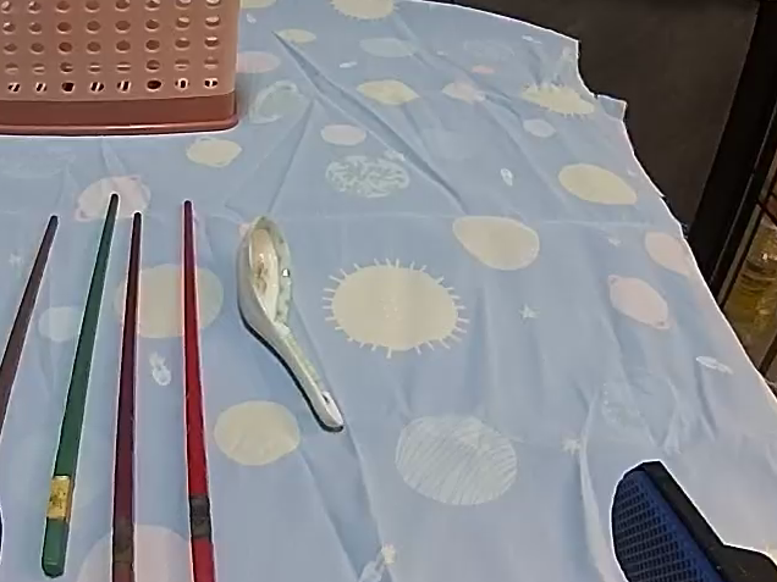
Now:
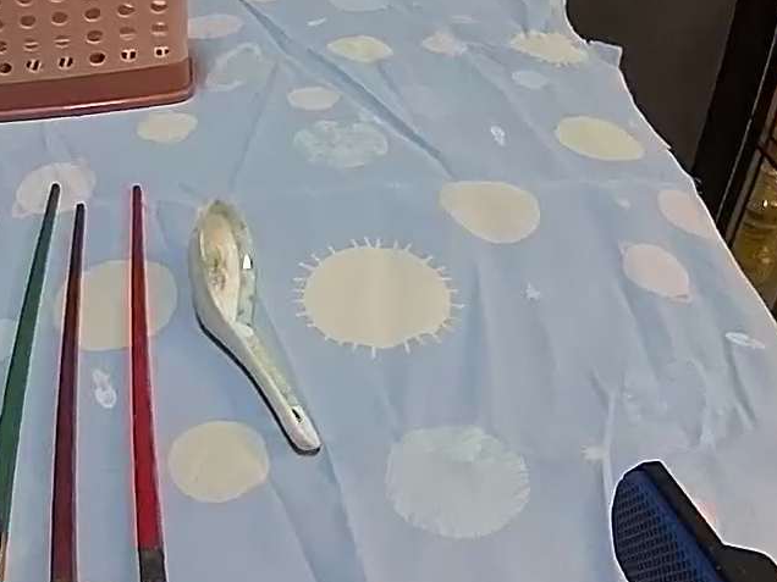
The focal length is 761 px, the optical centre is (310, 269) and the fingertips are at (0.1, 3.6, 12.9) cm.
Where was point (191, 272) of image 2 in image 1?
[237, 277]
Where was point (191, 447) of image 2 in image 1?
[234, 420]
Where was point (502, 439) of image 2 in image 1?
[497, 429]
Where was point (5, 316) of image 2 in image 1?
[72, 304]
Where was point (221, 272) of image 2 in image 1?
[264, 279]
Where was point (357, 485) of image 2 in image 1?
[373, 458]
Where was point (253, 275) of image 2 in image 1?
[290, 283]
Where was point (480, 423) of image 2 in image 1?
[478, 415]
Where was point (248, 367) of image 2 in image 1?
[285, 358]
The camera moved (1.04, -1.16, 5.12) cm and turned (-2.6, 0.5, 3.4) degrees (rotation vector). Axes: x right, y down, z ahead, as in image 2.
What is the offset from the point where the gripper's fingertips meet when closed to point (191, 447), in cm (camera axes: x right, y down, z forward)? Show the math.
Same point in image 1: (234, 420)
Lens distortion: small
Corrected for the turn = (234, 420) rotated by (2.6, -0.5, -3.4) degrees = (236, 389)
Parallax in y = 389 − 447 = -58 px
Pixels from centre = 389 − 269 = 120 px
Depth = (focal length × move down − pixels from centre × move ahead) / parallax = (761 × (-1.16) − 120 × 5.12) / (-58) = (-882.76 − 614.4) / (-58) = -1497.16 / (-58) = 25.8 cm
Right of the camera ≈ -4.2 cm
Down from the camera ≈ 6.2 cm
Offset = (right, down, depth) − fingertips = (-4.2, 6.2, 25.8) − (0.1, 3.6, 12.9) = (-4.3, 2.6, 12.9) cm
Would closing now pinch that exact spot? no
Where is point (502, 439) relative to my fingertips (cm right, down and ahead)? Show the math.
Same point in image 1: (497, 429)
Lens distortion: small
Corrected for the turn = (497, 429) rotated by (2.6, -0.5, -3.4) degrees = (497, 382)
Parallax in y = 382 − 439 = -57 px
Pixels from centre = 382 − 269 = 113 px
Depth = (focal length × move down − pixels from centre × move ahead) / parallax = (761 × (-1.16) − 113 × 5.12) / (-57) = (-882.76 − 578.56) / (-57) = -1461.32 / (-57) = 25.6 cm
Right of the camera ≈ 6.8 cm
Down from the camera ≈ 6.0 cm
Offset = (right, down, depth) − fingertips = (6.8, 6.0, 25.6) − (0.1, 3.6, 12.9) = (6.7, 2.4, 12.7) cm
Would closing now pinch that exact spot? no
